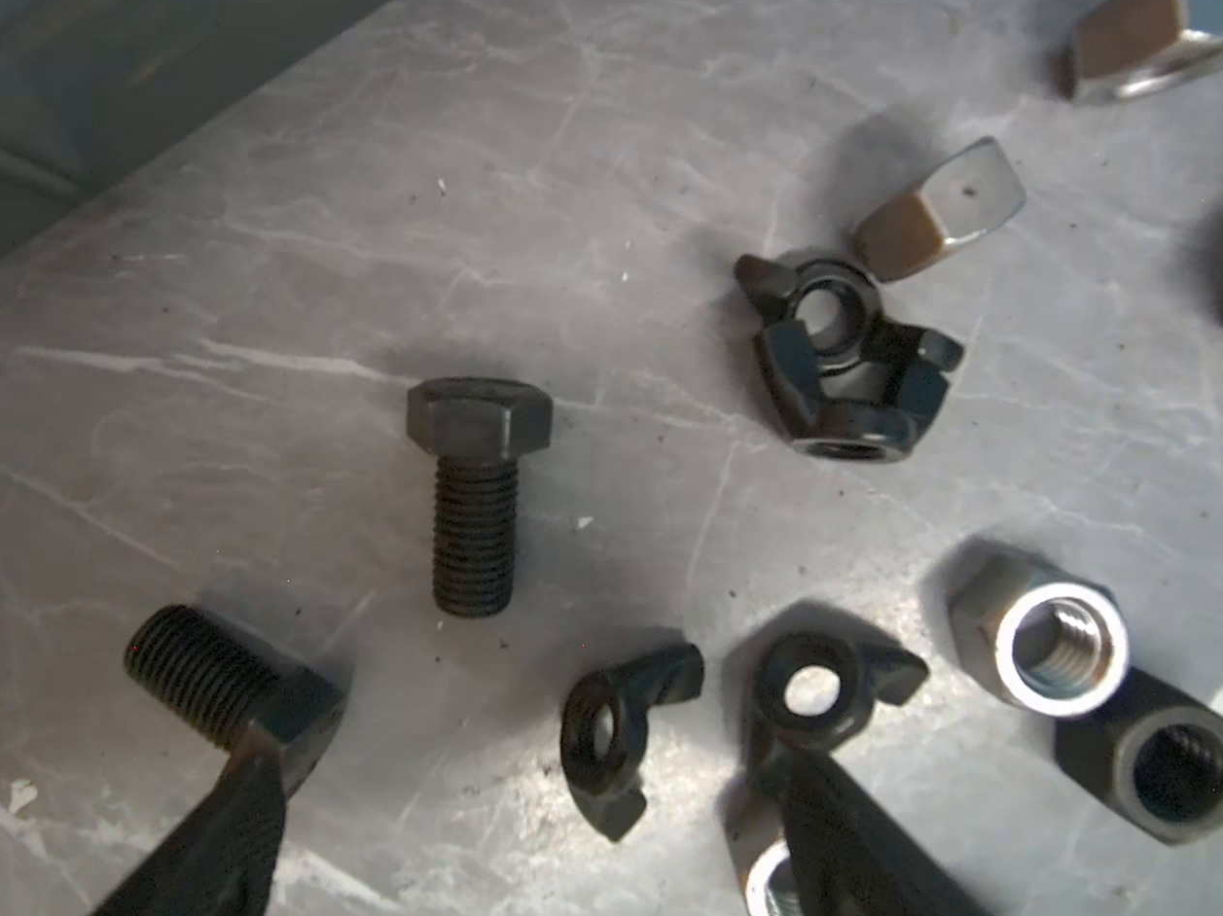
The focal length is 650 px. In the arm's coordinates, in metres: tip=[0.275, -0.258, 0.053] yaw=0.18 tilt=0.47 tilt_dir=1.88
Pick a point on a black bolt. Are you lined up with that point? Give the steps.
Black bolt: pixel (231, 686)
Where the gripper would land: (543, 683)
Offset right in the image ≈ -0.058 m
Offset up in the image ≈ 0.004 m
Image right, in the arm's axes = (cos(yaw), sin(yaw)) = (cos(0.18), sin(0.18)) = (0.984, 0.179)
Image up, in the arm's axes = (-sin(yaw), cos(yaw)) = (-0.179, 0.984)
Move = offset right * image right + offset up * image up = -0.058 * (0.984, 0.179) + 0.004 * (-0.179, 0.984) = (-0.058, -0.006) m
Goal = tip + move = (0.275, -0.258) + (-0.058, -0.006) = (0.217, -0.264) m
Distance to move = sqrt((-0.058)^2 + (-0.006)^2) = 0.058 m
Lined up (within 0.02 m)? 0.058 >= 0.02, so no
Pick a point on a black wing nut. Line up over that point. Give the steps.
Black wing nut: pixel (620, 727)
Where the gripper would land: (543, 683)
Offset right in the image ≈ 0.014 m
Offset up in the image ≈ -0.001 m
Image right, in the arm's axes = (cos(yaw), sin(yaw)) = (cos(0.18), sin(0.18)) = (0.984, 0.179)
Image up, in the arm's axes = (-sin(yaw), cos(yaw)) = (-0.179, 0.984)
Move = offset right * image right + offset up * image up = 0.014 * (0.984, 0.179) + (-0.001) * (-0.179, 0.984) = (0.014, 0.002) m
Goal = tip + move = (0.275, -0.258) + (0.014, 0.002) = (0.289, -0.256) m
Distance to move = sqrt(0.014^2 + 0.002^2) = 0.014 m
Lined up before moving (within 0.02 m)? 0.014 < 0.02, so yes
